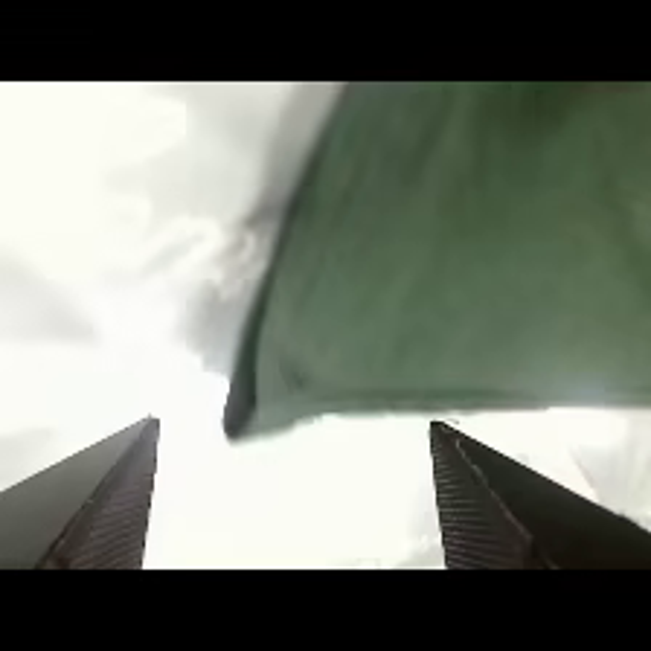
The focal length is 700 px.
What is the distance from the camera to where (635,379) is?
0.337m

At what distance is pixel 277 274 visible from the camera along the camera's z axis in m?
0.189

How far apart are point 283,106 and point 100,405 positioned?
9.0 cm

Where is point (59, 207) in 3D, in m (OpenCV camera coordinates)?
(-0.052, -0.027, 0.149)

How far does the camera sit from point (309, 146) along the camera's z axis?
170 mm

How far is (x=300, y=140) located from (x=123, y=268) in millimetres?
52

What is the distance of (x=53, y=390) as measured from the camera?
0.575 feet

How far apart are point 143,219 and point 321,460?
123 mm

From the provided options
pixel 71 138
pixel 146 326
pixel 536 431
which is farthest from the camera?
pixel 536 431

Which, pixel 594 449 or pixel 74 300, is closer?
pixel 74 300

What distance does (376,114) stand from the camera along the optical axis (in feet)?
0.570

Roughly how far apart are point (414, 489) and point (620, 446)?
0.153 m

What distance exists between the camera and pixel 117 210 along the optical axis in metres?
0.155

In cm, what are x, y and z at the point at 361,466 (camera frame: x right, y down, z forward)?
(2.2, 5.0, 26.6)

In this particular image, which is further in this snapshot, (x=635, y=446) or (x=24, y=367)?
(x=635, y=446)

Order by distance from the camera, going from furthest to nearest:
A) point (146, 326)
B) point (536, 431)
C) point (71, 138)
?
point (536, 431) > point (146, 326) > point (71, 138)

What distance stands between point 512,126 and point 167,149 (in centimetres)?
10.2

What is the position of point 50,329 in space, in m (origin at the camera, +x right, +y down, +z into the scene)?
(-0.059, -0.002, 0.165)

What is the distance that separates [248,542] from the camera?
0.257 metres

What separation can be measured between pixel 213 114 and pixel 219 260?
38mm

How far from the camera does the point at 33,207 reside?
146mm

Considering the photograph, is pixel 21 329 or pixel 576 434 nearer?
pixel 21 329

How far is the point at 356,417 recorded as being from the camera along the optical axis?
245 millimetres
